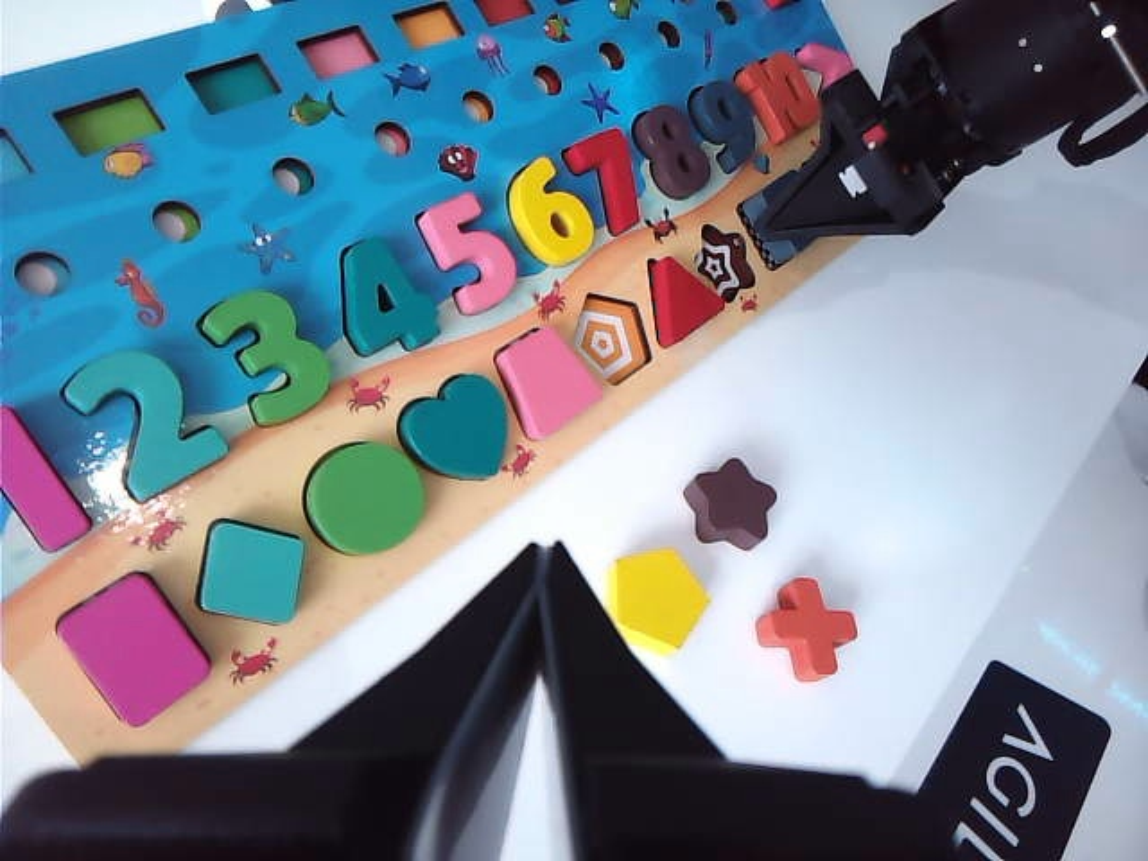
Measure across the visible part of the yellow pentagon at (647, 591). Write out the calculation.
True span ≈ 3.5 cm
Endpoints: (623, 558), (684, 640)
Span in the image = √((684 - 623)² + (640 - 558)²) = 102 px
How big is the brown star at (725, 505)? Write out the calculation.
True span ≈ 3.4 cm
Endpoints: (694, 478), (763, 538)
Span in the image = √((763 - 694)² + (538 - 478)²) = 91 px
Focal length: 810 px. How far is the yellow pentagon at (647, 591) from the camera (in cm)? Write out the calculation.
Distance = focal length × true span / span in the image = 810 × 3.5 / 102 = 27.8 cm
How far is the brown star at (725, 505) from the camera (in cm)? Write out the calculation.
Distance = focal length × true span / span in the image = 810 × 3.4 / 91 = 30.3 cm
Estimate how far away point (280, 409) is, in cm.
23.6
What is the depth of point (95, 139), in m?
0.227
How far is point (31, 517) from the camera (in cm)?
19.8
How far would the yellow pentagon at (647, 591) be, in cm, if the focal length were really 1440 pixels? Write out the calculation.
Distance = focal length × true span / span in the image = 1440 × 3.5 / 102 = 49.4 cm
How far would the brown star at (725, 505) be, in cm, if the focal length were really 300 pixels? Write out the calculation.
Distance = focal length × true span / span in the image = 300 × 3.4 / 91 = 11.2 cm
